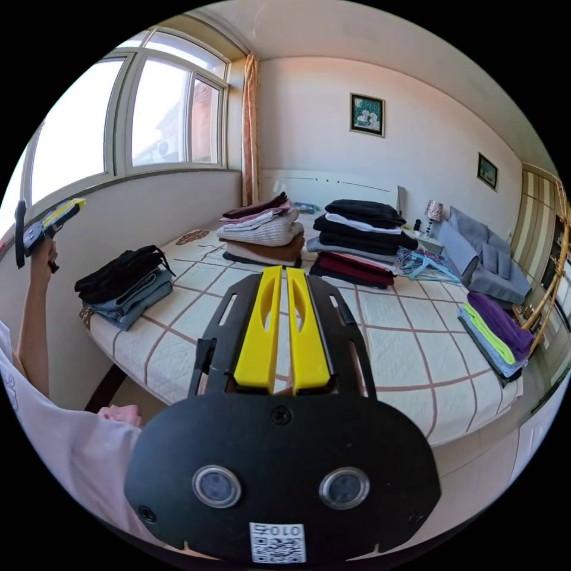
Q1. If I'm looking through this camera, how far away is the point at [301, 204]?
(a) 75.7in
(b) 111.3in
A1. a

Q2. Determine whether the point at [418, 309] is positioned farther from the camera than the point at [319, 341].
(a) No
(b) Yes
A2. b

Q3. How far does the point at [215, 271] sit from the point at [272, 174]?
(a) 281.9in
(b) 116.5in
(c) 74.9in
(d) 181.2in
A3. c

Q4. The point at [161, 358] from the point at [434, 285], distance?
(a) 30.4in
(b) 46.2in
A4. b

